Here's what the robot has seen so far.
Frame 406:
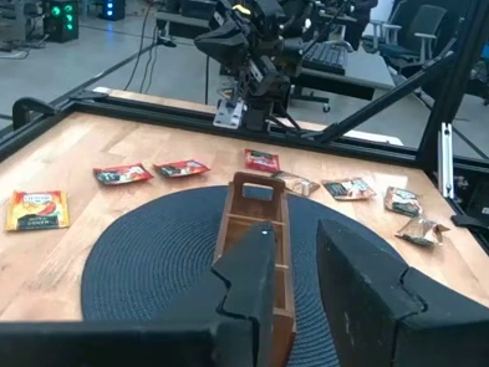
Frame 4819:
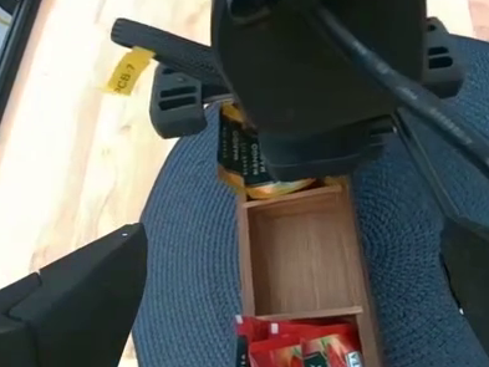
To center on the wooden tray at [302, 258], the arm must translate right.
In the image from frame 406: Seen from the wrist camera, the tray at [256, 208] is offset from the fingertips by 0.3 inches to the left.
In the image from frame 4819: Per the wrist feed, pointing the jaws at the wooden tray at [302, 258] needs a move down.
